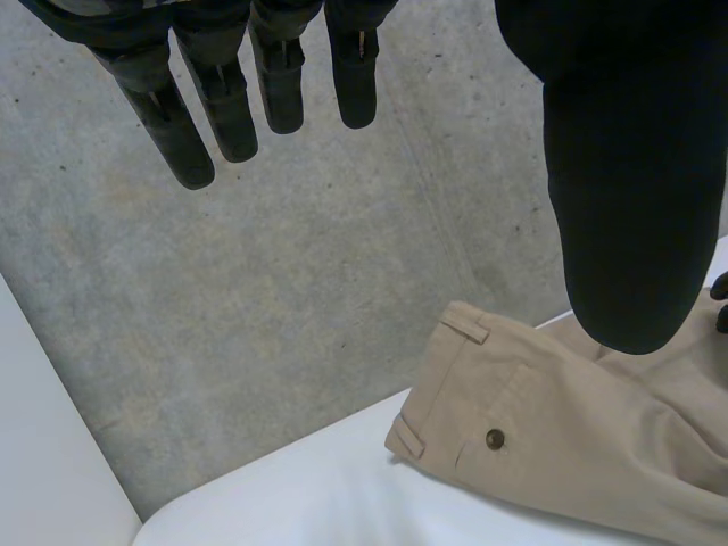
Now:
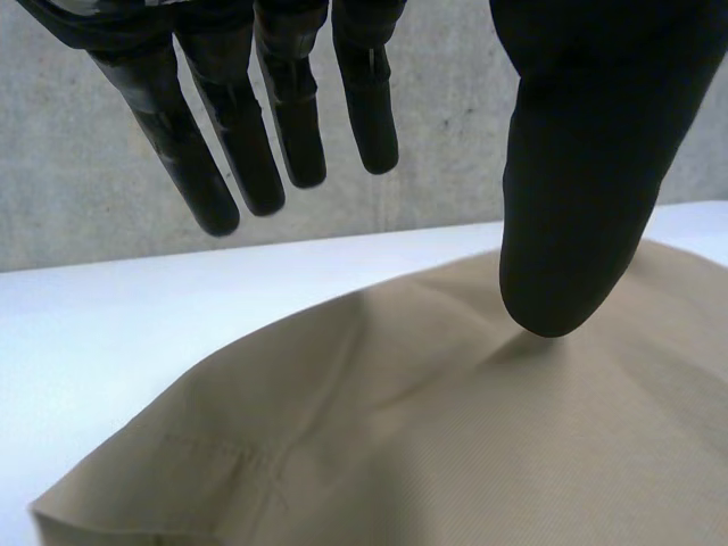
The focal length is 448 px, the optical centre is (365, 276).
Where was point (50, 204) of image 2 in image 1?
[207, 422]
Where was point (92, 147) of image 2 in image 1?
[229, 363]
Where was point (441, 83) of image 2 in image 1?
[500, 198]
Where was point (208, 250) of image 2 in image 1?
[343, 418]
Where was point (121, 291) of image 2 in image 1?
[293, 491]
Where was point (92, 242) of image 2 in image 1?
[247, 444]
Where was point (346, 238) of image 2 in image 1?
hidden
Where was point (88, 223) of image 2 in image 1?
[240, 428]
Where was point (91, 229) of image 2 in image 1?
[244, 432]
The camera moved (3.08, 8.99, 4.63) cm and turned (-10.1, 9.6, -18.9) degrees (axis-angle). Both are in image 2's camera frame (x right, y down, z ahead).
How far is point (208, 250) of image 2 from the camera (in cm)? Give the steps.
Same point in image 1: (343, 418)
Lens distortion: small
Without the rotation = (343, 418) rotated by (10.1, -9.6, 18.9) degrees = (238, 312)
Parallax in y = 312 − 250 = 62 px
Pixels from centre = 312 − 276 = 36 px
Depth = (focal length × move down − pixels from centre × move ahead) ÷ parallax = (448 × 8.99 − 36 × 4.63) ÷ 62 = (4027.52 − 166.68) ÷ 62 = 3860.84 ÷ 62 = 62.3 cm
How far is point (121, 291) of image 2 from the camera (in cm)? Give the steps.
Same point in image 1: (293, 491)
Lens distortion: small
Without the rotation = (293, 491) rotated by (10.1, -9.6, 18.9) degrees = (167, 364)
Parallax in y = 364 − 291 = 73 px
Pixels from centre = 364 − 276 = 88 px
Depth = (focal length × move down − pixels from centre × move ahead) ÷ parallax = (448 × 8.99 − 88 × 4.63) ÷ 73 = (4027.52 − 407.44) ÷ 73 = 3620.08 ÷ 73 = 49.6 cm
